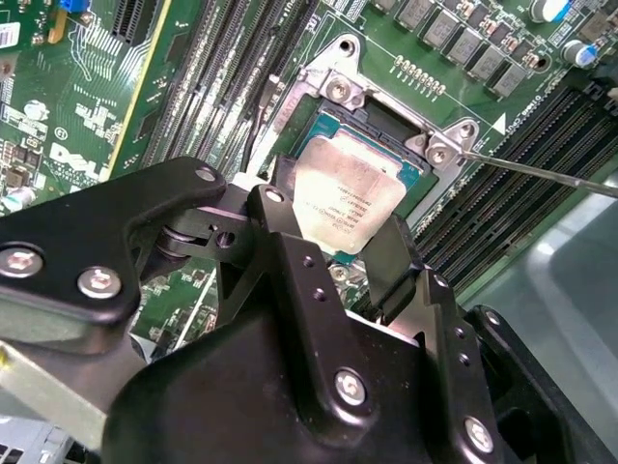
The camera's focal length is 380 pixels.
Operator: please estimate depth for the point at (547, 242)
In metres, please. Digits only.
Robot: 0.172
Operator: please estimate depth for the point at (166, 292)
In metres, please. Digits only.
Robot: 0.203
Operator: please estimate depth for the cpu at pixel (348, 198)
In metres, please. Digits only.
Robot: 0.159
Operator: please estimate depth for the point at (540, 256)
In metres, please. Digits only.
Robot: 0.172
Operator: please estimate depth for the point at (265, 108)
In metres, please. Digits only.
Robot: 0.147
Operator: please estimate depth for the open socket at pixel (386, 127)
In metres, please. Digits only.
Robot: 0.149
